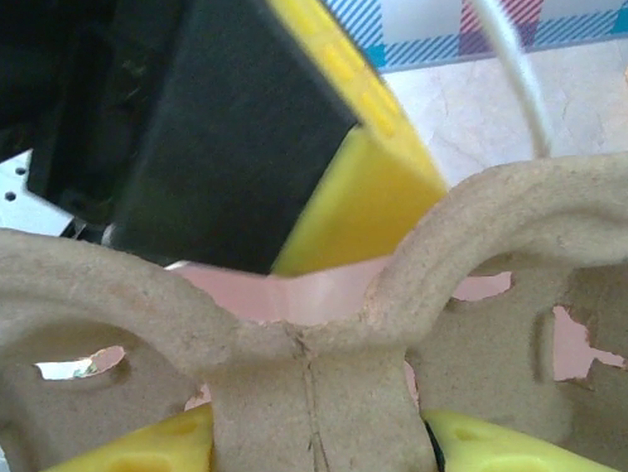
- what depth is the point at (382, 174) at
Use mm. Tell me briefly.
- About 88 mm.
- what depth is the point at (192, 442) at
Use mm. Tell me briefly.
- About 75 mm.
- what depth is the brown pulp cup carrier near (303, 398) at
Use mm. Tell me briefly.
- About 66 mm.
